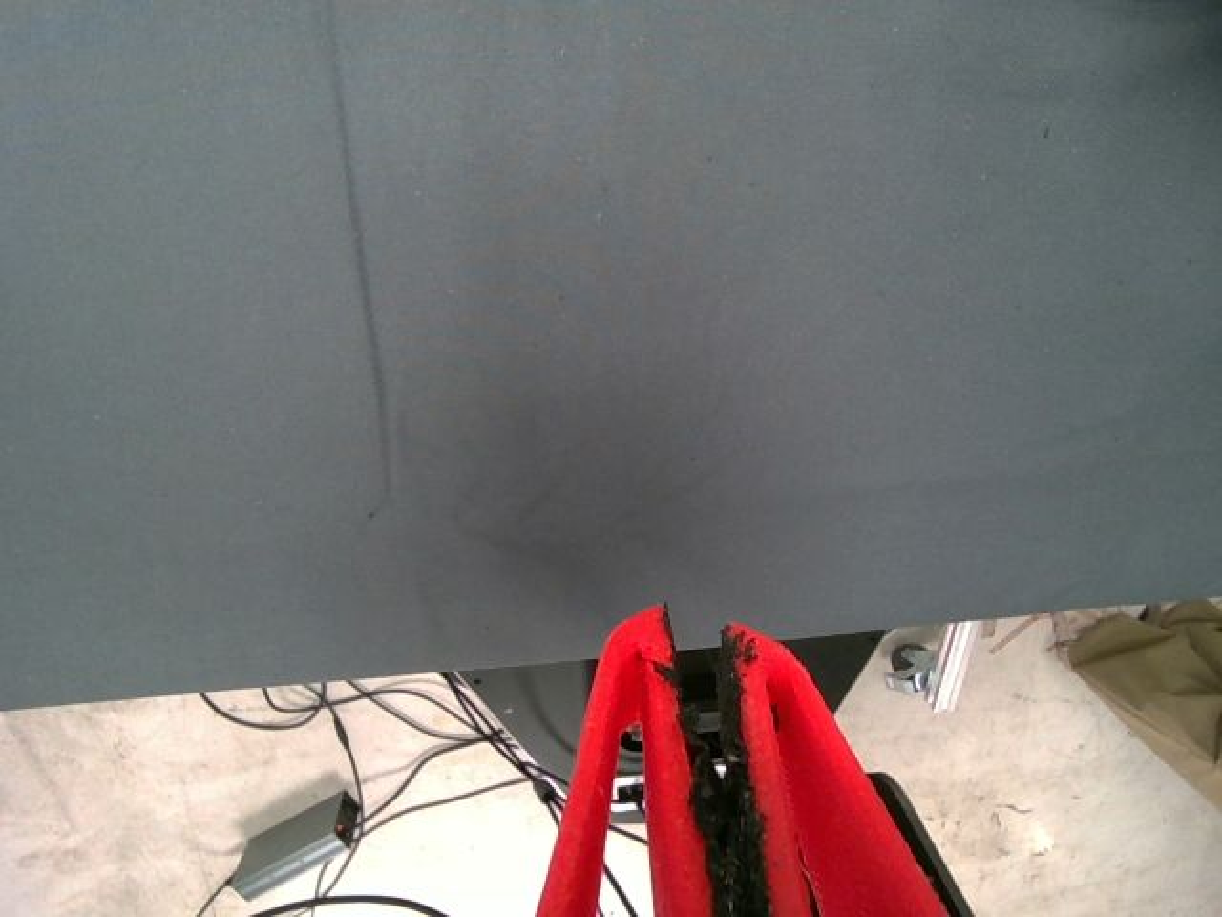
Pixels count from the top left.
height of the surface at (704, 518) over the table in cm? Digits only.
0.0
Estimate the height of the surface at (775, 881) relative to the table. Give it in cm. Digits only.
19.2
